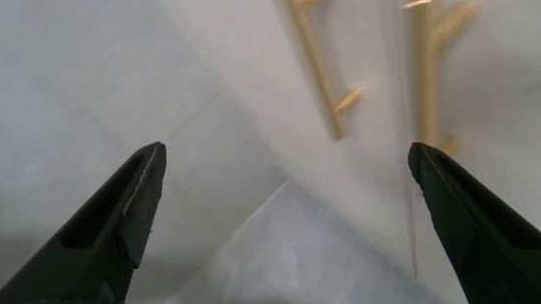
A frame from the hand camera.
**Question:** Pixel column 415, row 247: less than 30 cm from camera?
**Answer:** no

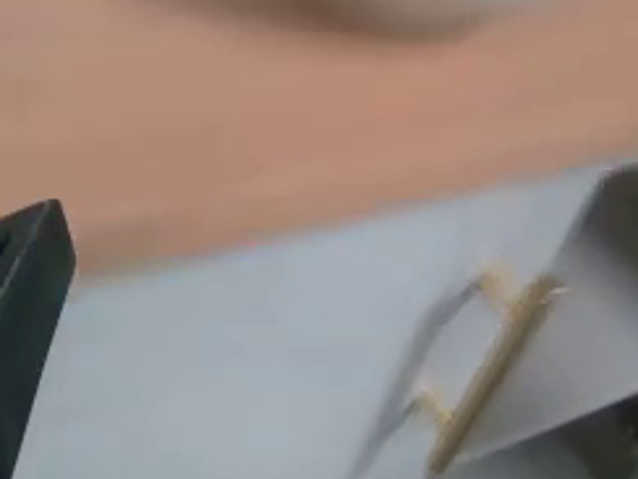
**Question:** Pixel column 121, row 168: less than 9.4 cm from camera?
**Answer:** no

